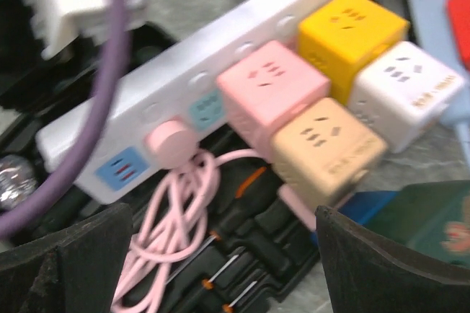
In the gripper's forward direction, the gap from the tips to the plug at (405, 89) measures 4.4 in.
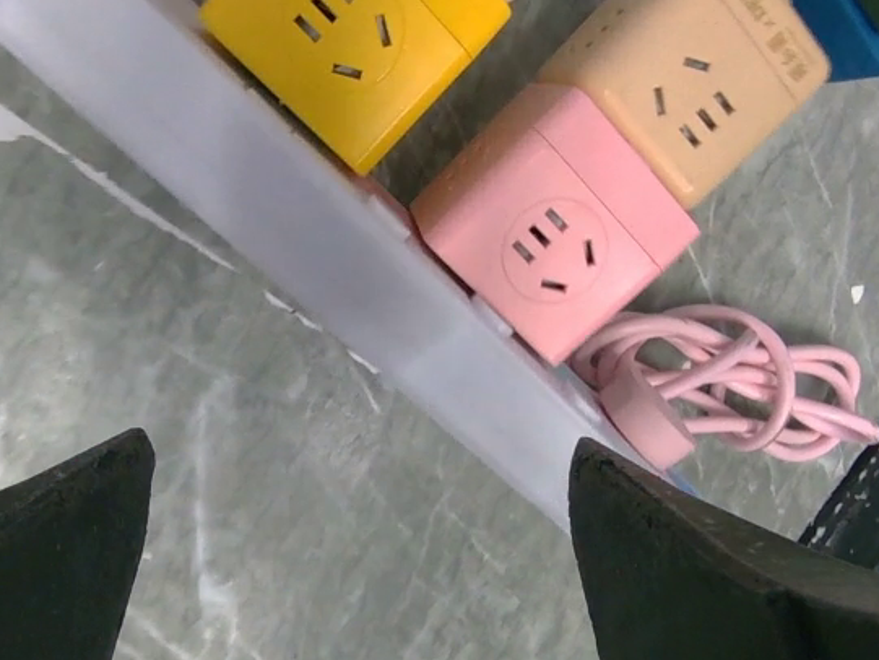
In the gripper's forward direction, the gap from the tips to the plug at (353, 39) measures 3.8 in.
